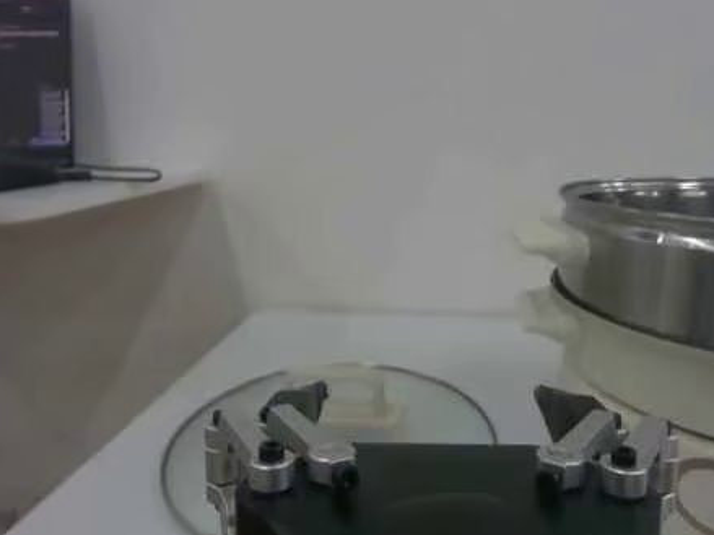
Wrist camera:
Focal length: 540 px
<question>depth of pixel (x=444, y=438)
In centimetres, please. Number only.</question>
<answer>48.7</answer>
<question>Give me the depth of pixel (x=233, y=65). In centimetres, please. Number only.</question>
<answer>76.1</answer>
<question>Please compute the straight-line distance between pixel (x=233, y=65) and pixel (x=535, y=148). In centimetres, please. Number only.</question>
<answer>43.2</answer>
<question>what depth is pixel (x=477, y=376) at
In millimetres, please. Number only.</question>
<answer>594</answer>
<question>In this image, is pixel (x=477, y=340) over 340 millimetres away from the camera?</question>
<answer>Yes.</answer>
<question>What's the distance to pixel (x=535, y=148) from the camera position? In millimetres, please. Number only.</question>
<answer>690</answer>
